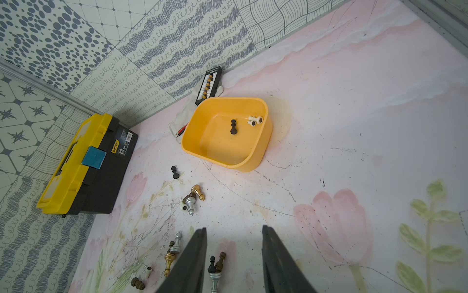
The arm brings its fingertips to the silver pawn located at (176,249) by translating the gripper 5.1 inches to the left, 11.1 inches down and 6.7 inches forward.
